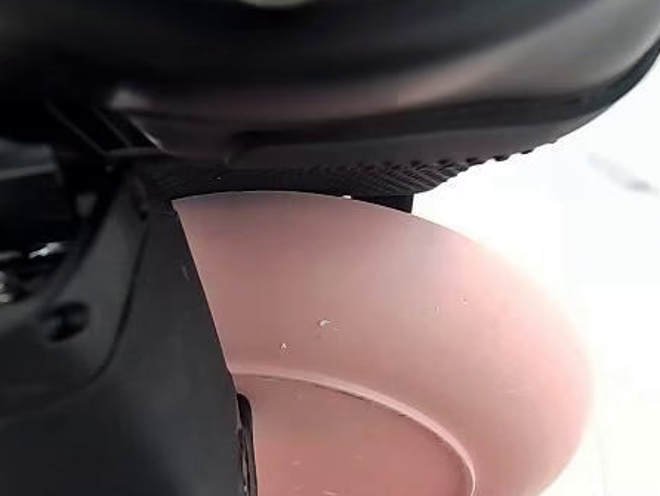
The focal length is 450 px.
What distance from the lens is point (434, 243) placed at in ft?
0.350

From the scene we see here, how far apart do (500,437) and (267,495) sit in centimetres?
9.5

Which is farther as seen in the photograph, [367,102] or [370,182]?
[370,182]

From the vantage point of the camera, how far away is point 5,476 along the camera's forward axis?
2.11 inches

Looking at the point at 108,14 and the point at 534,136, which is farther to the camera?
the point at 534,136

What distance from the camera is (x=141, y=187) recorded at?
0.061 metres

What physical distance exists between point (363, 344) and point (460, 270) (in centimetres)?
2.9

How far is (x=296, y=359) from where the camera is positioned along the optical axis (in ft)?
0.344

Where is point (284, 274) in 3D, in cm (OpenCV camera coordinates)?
(-1.1, 0.6, 10.3)

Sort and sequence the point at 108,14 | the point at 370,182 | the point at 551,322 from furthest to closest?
the point at 551,322
the point at 370,182
the point at 108,14

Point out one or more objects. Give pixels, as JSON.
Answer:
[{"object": "shallow round pink dish", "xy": [409, 370]}]

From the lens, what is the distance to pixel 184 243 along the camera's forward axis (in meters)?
0.069

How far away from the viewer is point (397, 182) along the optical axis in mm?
89

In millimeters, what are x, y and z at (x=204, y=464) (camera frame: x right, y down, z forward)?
(-20, 34, 69)

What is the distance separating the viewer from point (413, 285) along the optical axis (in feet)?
0.350

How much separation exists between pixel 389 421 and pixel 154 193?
92 mm

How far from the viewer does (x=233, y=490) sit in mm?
79

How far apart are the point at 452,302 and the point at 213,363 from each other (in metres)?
0.061
